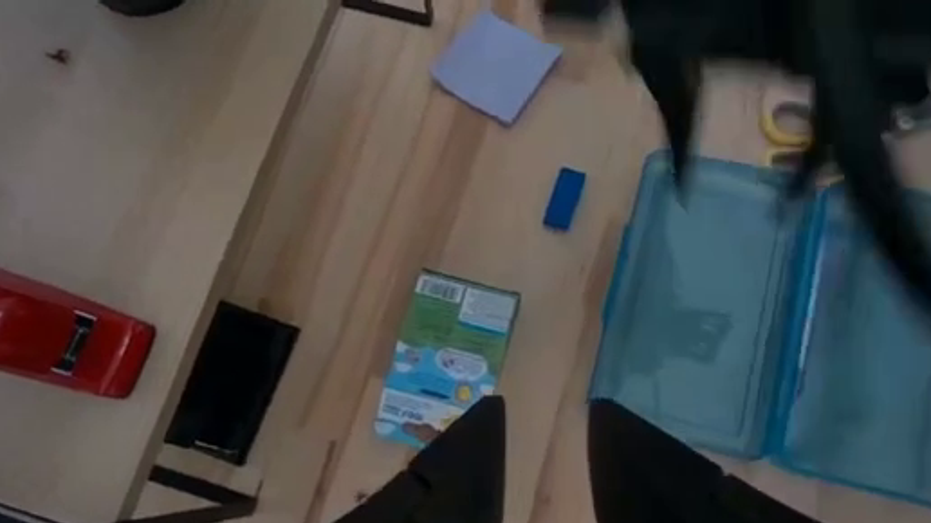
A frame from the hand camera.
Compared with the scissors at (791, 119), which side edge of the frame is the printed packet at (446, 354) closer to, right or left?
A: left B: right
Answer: A: left
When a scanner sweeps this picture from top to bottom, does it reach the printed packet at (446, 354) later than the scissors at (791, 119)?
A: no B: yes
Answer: B: yes
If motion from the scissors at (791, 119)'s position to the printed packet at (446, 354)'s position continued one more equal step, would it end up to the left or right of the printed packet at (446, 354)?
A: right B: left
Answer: B: left
